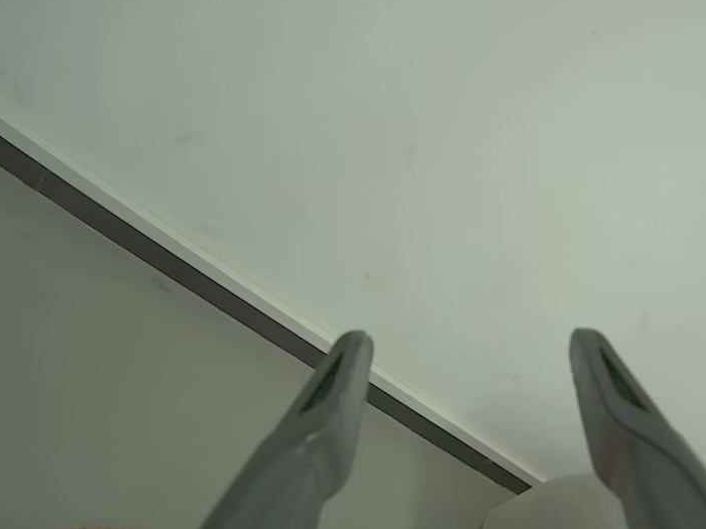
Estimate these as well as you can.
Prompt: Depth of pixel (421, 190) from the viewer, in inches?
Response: It's roughly 25.3 inches from the lens.

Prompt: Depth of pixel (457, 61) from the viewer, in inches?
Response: It's roughly 21.9 inches from the lens.

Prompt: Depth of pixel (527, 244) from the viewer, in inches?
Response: It's roughly 25.7 inches from the lens.

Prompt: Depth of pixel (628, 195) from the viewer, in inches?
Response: It's roughly 23.4 inches from the lens.

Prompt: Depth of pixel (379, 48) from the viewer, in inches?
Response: It's roughly 22.3 inches from the lens.

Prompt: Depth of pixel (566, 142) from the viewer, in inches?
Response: It's roughly 22.7 inches from the lens.

